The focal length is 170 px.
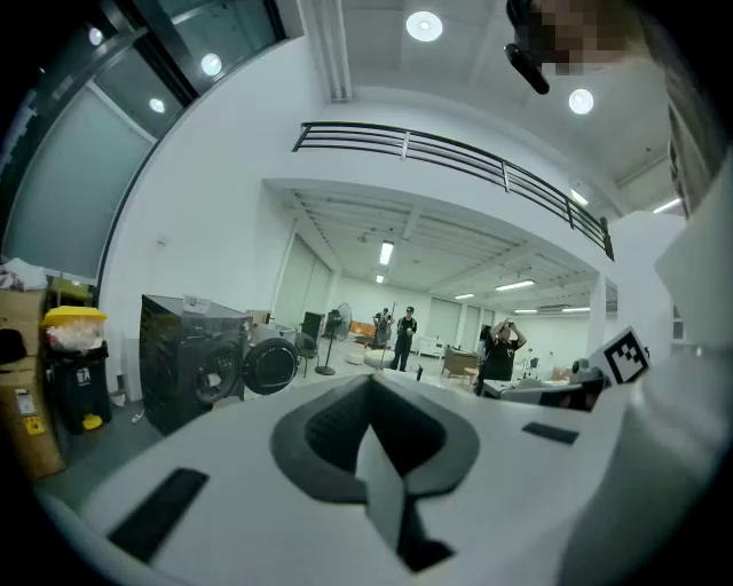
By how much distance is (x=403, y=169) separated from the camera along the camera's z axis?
5.462 ft

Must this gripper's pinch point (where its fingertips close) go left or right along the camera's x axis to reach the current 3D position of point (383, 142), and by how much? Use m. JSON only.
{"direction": "right", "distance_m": 0.205}

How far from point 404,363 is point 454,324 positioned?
2574mm

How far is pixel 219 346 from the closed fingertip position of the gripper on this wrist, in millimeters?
1114

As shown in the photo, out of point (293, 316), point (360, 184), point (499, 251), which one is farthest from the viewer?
point (293, 316)

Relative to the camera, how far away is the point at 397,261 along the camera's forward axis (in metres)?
4.506

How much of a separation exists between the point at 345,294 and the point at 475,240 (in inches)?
159.87

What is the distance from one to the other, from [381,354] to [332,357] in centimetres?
121.3

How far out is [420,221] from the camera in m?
2.496

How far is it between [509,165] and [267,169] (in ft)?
11.035

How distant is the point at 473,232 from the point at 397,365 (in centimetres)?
320.6

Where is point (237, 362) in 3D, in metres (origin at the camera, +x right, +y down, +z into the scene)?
(-0.887, 0.487, 0.977)

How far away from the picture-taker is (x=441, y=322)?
5347 millimetres

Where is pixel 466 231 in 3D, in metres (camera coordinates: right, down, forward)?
(1.559, -0.938, 2.409)

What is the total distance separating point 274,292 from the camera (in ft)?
8.823

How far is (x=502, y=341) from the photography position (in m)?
2.041

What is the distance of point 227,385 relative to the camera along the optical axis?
90.3cm

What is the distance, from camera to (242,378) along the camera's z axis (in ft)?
3.325

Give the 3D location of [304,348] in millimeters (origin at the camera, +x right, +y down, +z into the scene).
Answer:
(-1185, 1078, 3068)

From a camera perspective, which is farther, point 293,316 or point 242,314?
point 293,316

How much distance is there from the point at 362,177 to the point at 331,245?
301.1 cm

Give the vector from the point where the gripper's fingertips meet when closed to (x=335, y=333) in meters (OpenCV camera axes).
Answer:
(-0.655, 0.802, 3.305)

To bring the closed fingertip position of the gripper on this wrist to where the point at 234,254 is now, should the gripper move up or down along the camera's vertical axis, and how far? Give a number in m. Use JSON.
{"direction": "up", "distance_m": 0.479}

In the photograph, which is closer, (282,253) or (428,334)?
(282,253)

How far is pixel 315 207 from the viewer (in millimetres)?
2774

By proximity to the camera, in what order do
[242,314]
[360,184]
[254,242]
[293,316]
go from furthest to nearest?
1. [293,316]
2. [254,242]
3. [360,184]
4. [242,314]

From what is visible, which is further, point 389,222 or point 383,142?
point 389,222
